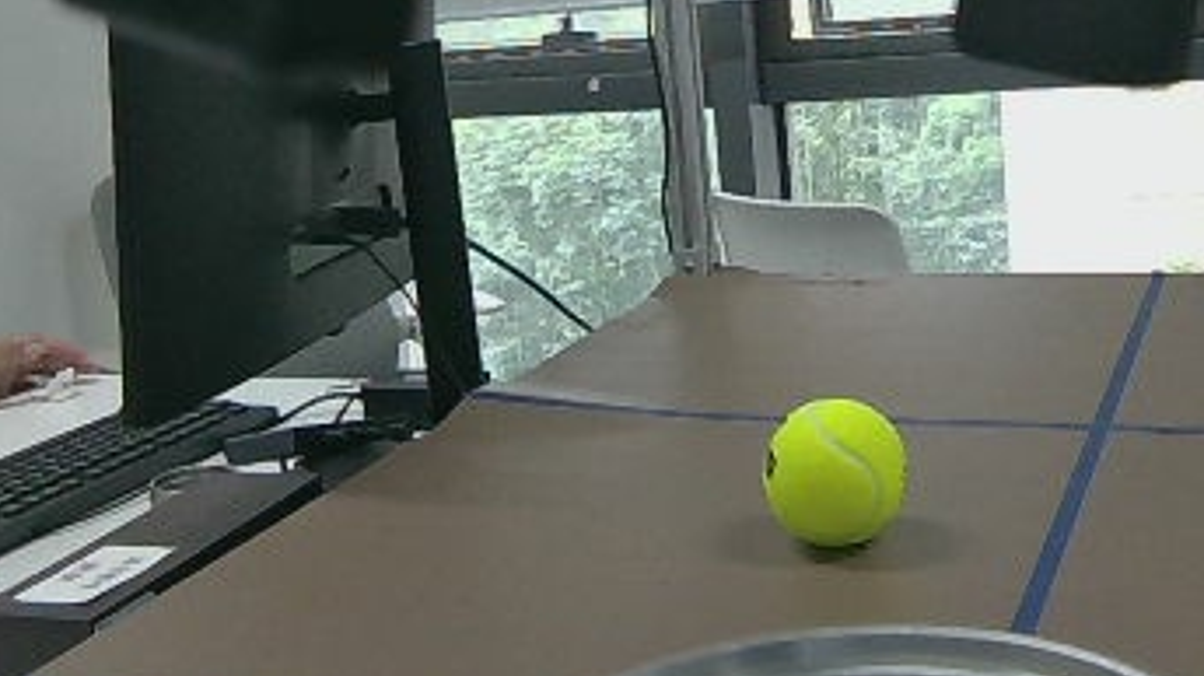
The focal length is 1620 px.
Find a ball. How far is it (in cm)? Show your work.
Location: (831, 457)
Endpoints: (834, 401), (834, 548)
Apparent span = 548 - 401 = 147 px
Real span ≈ 6.6 cm
Distance from the camera = focal length * real span / apparent span = 1620 * 6.6 / 147 = 72.7 cm
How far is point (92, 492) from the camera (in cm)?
122.1
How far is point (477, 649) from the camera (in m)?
0.68
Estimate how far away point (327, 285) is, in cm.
115.9
